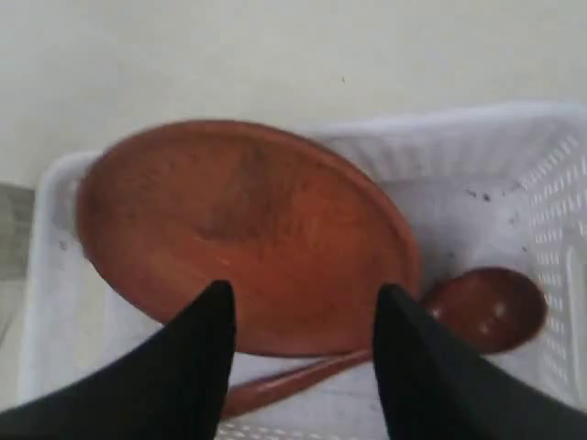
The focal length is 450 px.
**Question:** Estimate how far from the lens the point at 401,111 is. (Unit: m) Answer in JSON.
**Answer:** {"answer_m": 0.241}

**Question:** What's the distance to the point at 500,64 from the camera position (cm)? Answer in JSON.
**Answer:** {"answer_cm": 22.8}

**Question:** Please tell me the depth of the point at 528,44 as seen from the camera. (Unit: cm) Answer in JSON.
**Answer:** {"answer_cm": 22.5}

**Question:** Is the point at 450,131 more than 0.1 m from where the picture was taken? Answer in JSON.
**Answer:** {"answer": true}

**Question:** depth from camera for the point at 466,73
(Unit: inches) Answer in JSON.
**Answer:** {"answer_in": 9.2}

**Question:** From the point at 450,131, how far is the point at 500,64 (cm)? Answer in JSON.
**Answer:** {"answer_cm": 4.1}

